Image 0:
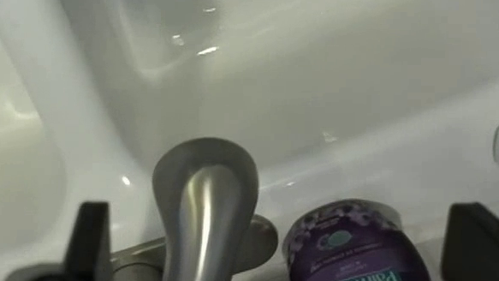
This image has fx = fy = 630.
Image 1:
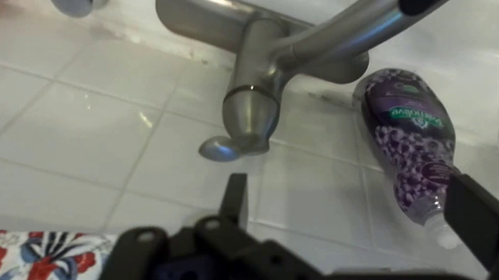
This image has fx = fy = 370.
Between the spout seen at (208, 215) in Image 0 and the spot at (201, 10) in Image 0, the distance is 0.408 meters.
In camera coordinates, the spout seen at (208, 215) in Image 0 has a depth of 0.291 meters.
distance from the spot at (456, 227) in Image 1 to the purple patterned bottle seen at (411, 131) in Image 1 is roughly 0.233 meters
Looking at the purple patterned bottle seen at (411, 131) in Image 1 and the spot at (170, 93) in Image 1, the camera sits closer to the purple patterned bottle seen at (411, 131) in Image 1.
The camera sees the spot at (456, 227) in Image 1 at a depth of 0.146 meters.
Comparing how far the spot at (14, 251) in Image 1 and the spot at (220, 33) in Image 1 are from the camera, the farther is the spot at (220, 33) in Image 1.
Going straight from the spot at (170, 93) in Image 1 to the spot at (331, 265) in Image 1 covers 0.248 meters.
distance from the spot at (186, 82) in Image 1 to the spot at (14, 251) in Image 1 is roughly 0.275 meters
